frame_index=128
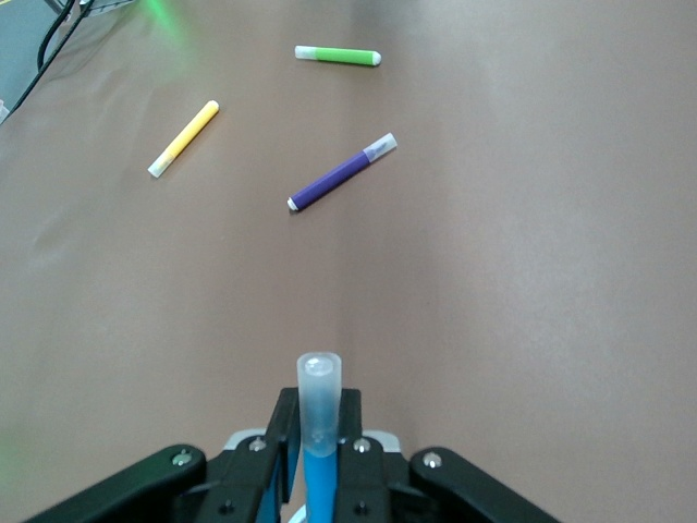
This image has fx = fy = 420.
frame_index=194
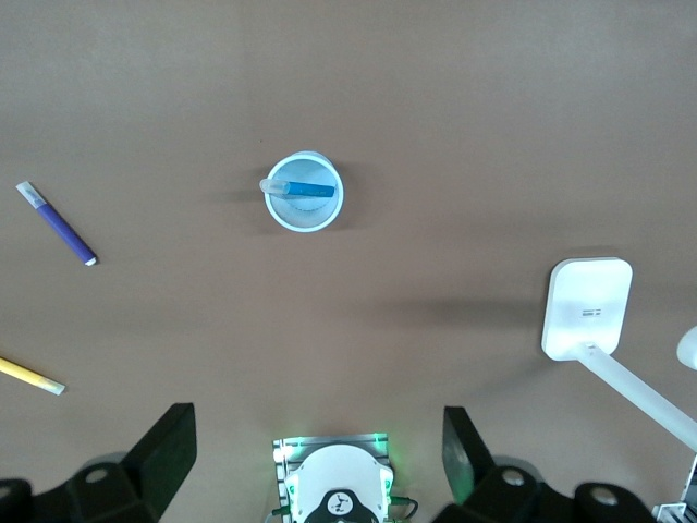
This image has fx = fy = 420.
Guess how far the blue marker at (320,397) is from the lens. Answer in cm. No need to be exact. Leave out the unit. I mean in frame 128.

14

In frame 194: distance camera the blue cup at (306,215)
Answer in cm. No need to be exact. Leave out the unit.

56

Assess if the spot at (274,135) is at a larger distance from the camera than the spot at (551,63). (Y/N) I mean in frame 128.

Y

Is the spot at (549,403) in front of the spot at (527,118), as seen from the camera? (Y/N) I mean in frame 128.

Y

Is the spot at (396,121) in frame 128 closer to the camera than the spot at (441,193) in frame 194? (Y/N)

Y

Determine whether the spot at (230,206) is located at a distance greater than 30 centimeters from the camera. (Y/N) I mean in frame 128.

Y

